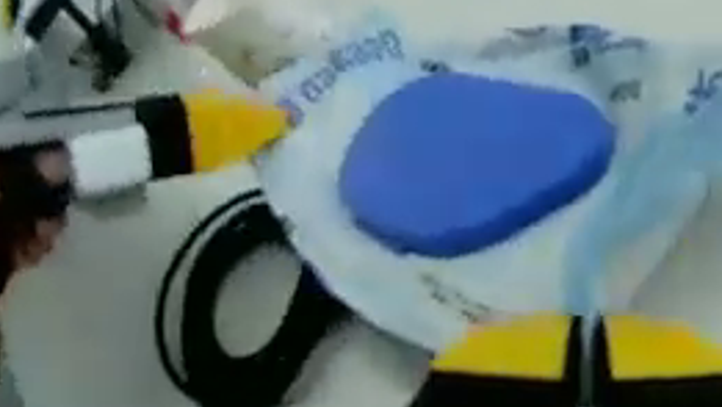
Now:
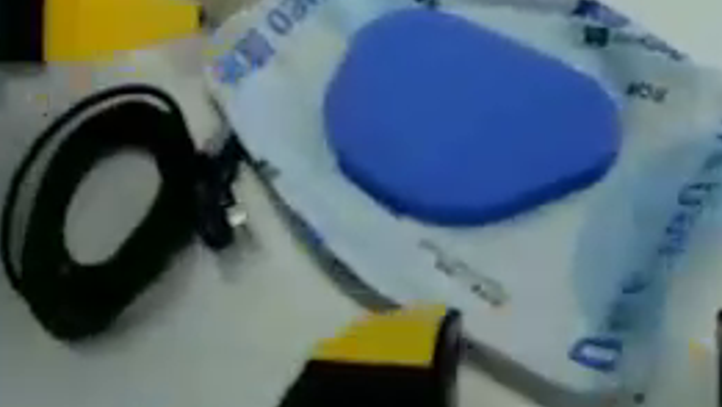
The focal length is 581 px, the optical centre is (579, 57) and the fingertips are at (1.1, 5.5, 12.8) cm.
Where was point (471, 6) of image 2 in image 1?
[475, 64]
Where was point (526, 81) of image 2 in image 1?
[518, 112]
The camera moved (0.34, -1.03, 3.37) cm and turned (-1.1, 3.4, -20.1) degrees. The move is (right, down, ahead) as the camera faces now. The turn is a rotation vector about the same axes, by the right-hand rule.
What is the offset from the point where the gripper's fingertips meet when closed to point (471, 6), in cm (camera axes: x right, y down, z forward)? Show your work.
Match in image 1: (475, 64)
Lens distortion: too large to triangulate
Estimated depth ≈ 22.8 cm
Right of the camera = (x − centre x) × depth ÷ focal length = (471 − 579) × 22.8 ÷ 581 = -4.2 cm
Down from the camera = (y − centre y) × depth ÷ focal length = (6 − 57) × 22.8 ÷ 581 = -2.0 cm
Offset = (right, down, depth) − fingertips = (-4.2, -2.0, 22.8) − (1.1, 5.5, 12.8) = (-5.3, -7.5, 10.0) cm
Between the fingers? no
